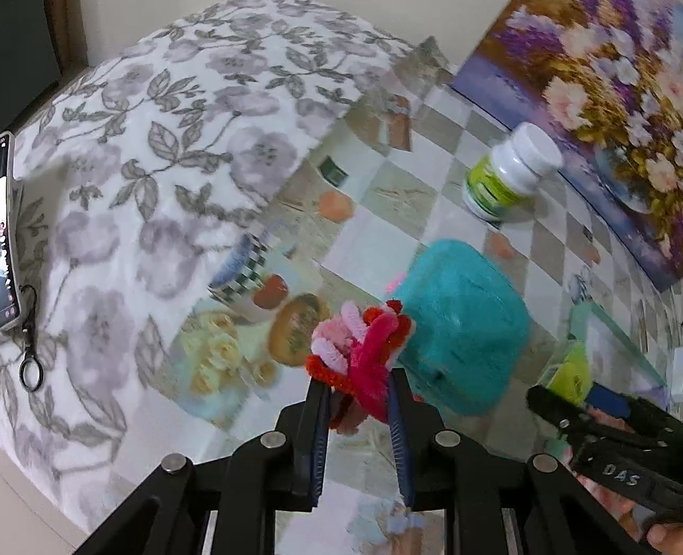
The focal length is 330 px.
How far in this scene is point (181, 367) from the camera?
177 mm

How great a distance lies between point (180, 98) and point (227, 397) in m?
0.281

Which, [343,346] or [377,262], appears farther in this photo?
[377,262]

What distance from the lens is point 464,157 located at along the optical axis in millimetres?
335

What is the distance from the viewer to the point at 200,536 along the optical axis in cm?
4.9

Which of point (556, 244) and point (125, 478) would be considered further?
point (556, 244)

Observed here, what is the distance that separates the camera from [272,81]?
29.9cm

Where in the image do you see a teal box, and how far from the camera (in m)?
(457,324), 0.147 m

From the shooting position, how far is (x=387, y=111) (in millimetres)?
319

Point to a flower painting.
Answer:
(631,81)

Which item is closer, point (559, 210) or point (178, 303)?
point (178, 303)

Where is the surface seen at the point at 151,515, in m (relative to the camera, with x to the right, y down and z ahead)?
(-0.041, 0.048, 0.045)

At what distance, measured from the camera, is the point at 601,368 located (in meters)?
0.287

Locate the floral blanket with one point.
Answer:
(172,107)

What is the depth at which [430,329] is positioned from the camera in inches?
5.68

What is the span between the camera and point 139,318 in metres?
0.186

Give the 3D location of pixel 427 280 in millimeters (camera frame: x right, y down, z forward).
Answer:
(41, 1, 152)

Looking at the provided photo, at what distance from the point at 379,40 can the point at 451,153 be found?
24.3cm

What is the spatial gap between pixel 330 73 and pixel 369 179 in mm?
168

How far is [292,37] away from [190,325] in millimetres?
387
